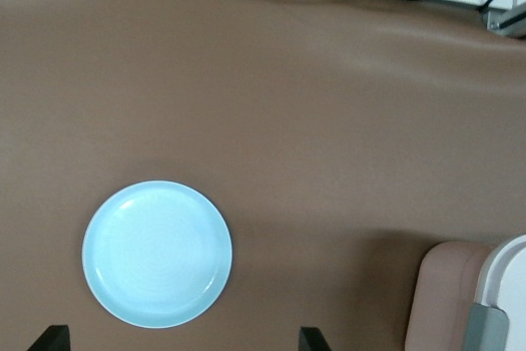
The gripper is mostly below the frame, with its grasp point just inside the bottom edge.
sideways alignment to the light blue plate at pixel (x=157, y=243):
left: 2.2 inches
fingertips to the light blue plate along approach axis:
13.3 inches
